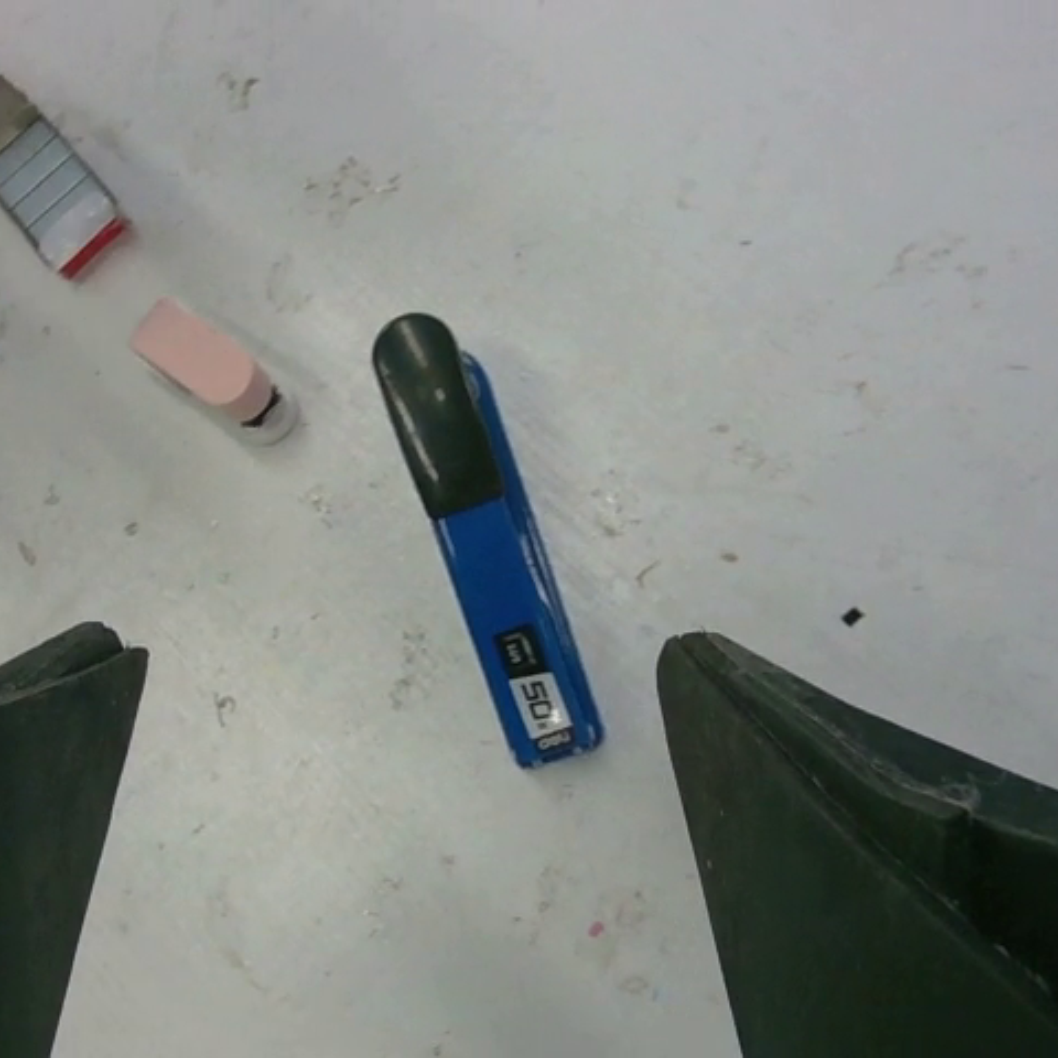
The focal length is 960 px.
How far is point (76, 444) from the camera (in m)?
0.38
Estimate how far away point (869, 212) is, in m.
0.34
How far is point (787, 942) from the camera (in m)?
0.10
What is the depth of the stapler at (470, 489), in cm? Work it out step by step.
Actual size ≈ 14.6 cm
Edge pixels: (408, 313), (566, 757)
Apparent size = sqrt((566 - 408)^2 + (757 - 313)^2) = 471 px
Distance from the camera = focal length * actual size / apparent size = 960 * 14.6 / 471 = 29.8 cm
